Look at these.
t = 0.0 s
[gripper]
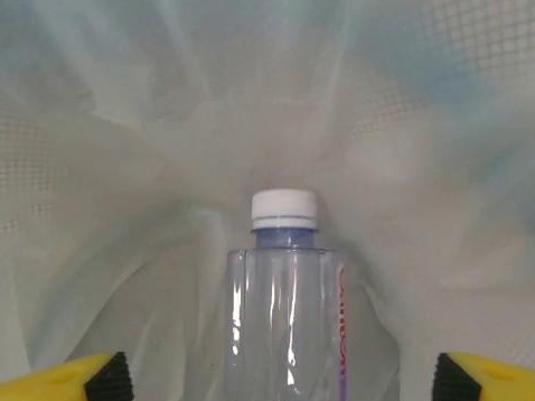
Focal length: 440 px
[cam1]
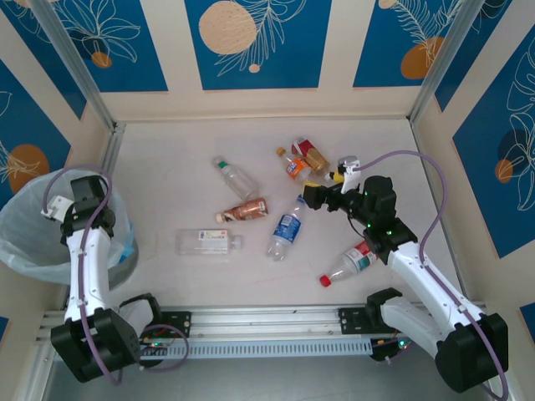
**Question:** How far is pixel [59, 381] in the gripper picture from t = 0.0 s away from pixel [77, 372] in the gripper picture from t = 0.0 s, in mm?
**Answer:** 4

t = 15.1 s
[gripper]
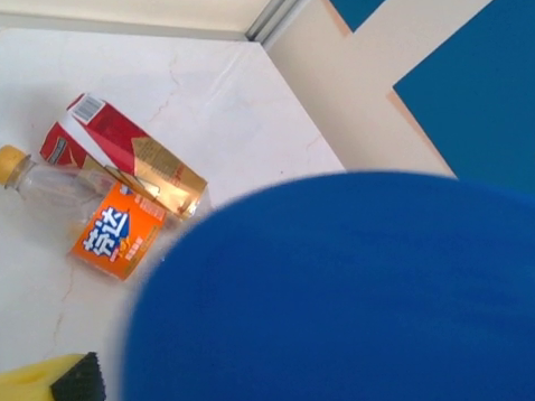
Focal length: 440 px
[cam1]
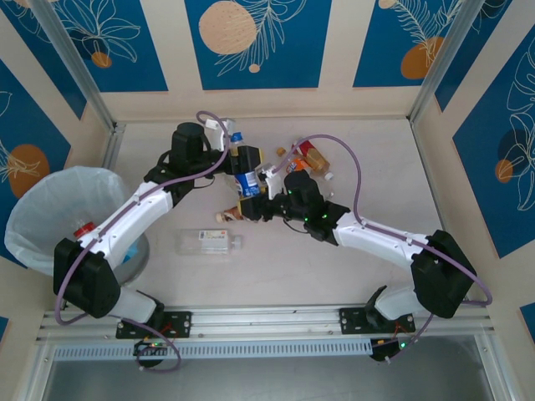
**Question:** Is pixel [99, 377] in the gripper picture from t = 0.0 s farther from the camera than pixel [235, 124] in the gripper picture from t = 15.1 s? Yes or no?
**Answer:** no

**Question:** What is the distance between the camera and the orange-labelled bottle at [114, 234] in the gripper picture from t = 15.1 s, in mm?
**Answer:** 338

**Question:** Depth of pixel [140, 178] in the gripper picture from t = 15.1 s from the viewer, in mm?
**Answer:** 388

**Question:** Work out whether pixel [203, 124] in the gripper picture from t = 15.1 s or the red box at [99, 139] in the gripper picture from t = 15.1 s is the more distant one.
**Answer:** pixel [203, 124] in the gripper picture from t = 15.1 s

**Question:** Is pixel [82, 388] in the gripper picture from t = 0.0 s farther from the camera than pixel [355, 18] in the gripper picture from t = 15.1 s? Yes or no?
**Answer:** no

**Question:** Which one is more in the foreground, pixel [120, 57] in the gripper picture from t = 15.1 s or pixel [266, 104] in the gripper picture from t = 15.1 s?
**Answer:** pixel [120, 57] in the gripper picture from t = 15.1 s

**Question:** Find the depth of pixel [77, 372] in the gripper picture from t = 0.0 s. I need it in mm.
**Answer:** 81

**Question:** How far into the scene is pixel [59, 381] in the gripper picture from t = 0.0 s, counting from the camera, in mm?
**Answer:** 77

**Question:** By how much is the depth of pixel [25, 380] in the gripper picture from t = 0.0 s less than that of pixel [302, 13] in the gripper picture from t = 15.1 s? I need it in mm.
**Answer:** 692

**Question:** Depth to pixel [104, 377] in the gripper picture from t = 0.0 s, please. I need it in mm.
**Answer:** 82

